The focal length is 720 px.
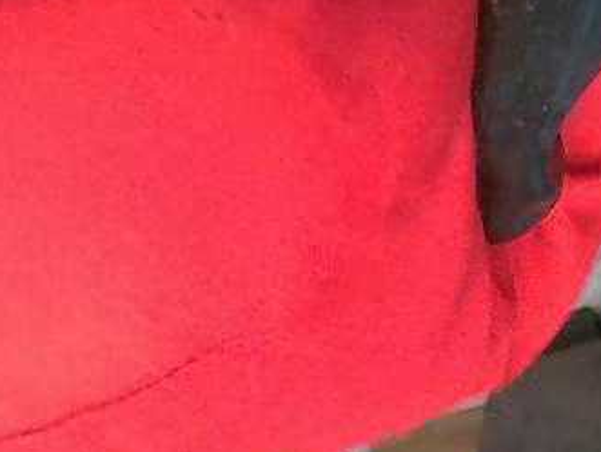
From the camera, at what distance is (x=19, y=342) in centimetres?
6.7

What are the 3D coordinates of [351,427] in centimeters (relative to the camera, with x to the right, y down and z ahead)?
(0.6, 2.3, 8.1)

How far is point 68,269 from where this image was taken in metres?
0.062

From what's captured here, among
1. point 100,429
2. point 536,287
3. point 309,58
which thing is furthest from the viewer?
point 536,287

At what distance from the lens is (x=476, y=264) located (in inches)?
2.88

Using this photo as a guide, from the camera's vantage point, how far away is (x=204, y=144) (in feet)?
0.183

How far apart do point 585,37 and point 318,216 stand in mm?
26

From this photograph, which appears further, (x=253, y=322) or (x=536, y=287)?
(x=536, y=287)

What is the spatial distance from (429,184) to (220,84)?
20 mm

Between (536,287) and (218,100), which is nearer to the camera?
(218,100)

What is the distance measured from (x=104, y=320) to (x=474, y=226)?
36 millimetres

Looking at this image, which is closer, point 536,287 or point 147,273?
point 147,273

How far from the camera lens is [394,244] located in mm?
62

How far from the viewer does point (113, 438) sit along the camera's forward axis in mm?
77

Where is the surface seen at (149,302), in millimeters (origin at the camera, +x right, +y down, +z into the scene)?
(-13, 7, 62)

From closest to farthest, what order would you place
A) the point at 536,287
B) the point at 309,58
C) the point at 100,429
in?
the point at 309,58, the point at 100,429, the point at 536,287

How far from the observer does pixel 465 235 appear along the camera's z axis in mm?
67

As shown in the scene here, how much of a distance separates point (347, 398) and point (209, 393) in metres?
0.015

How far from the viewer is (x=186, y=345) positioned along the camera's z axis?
0.065 m

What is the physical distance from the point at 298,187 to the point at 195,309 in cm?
1.5

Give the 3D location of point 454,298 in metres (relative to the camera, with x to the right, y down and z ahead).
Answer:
(0.016, 0.007, 0.071)

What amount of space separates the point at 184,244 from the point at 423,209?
2.1 cm

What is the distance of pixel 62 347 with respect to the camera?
0.216ft
